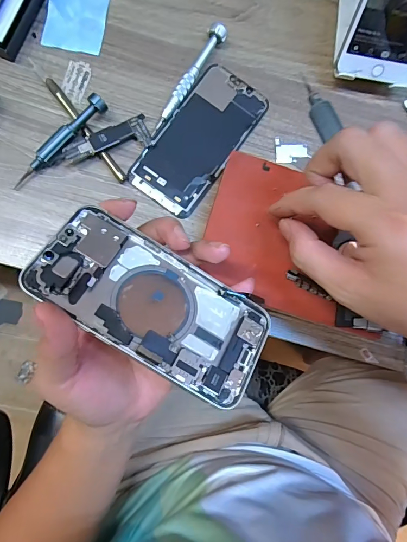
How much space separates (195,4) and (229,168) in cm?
18.2

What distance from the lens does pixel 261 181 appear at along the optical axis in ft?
0.988

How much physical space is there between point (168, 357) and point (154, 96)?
24.8 centimetres

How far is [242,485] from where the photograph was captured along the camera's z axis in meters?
0.345

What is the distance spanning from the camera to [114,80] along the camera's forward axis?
1.112ft

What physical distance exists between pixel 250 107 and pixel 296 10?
0.113m

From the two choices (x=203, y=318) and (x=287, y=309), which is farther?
(x=287, y=309)

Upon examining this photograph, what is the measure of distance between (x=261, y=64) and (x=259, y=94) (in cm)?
3.0

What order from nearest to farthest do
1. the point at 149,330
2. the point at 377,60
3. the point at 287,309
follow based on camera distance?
the point at 149,330 < the point at 287,309 < the point at 377,60

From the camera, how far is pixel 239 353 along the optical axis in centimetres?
23.2

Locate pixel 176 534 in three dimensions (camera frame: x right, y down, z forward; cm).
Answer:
(-2.1, 20.3, 28.3)

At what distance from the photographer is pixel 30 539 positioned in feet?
0.958

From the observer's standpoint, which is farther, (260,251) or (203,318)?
(260,251)

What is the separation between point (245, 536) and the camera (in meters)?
0.284

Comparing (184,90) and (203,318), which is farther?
(184,90)

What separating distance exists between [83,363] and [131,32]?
1.001 ft

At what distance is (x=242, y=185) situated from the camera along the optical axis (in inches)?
11.84

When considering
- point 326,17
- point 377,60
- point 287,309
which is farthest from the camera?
point 326,17

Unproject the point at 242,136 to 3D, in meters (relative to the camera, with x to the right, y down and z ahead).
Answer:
(0.036, -0.126, 0.345)

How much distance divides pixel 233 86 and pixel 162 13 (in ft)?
0.320

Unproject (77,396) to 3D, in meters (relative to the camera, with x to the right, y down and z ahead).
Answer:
(-0.079, 0.079, 0.231)

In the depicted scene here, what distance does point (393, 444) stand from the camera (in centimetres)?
47.6

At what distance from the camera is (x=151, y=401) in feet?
0.916
